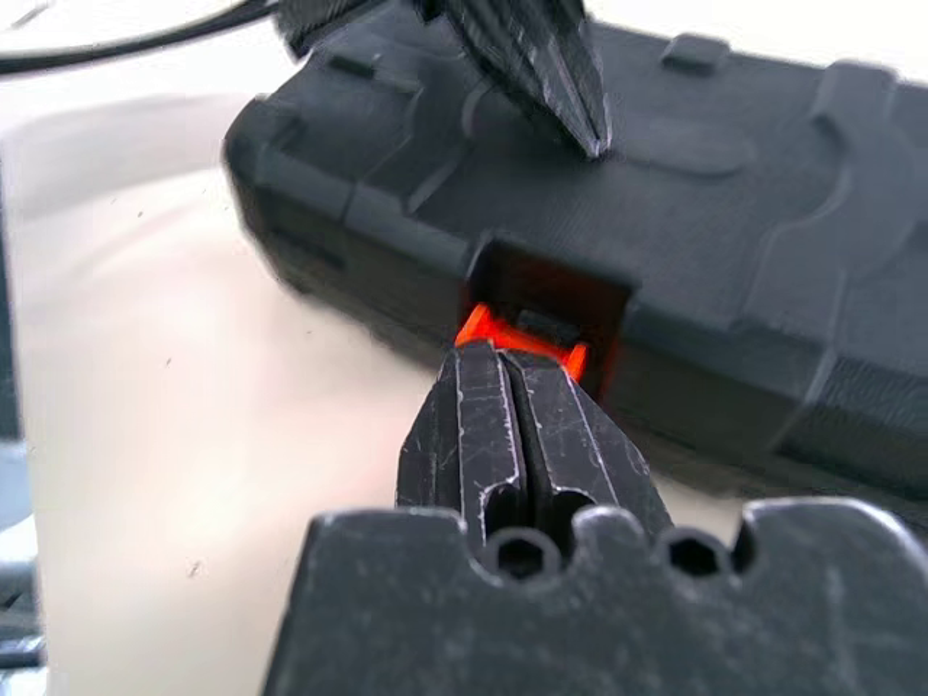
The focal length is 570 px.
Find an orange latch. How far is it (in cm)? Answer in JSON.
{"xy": [482, 326], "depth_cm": 13.6}
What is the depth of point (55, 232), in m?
0.249
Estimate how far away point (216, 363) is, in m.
0.201
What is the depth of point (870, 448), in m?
0.109
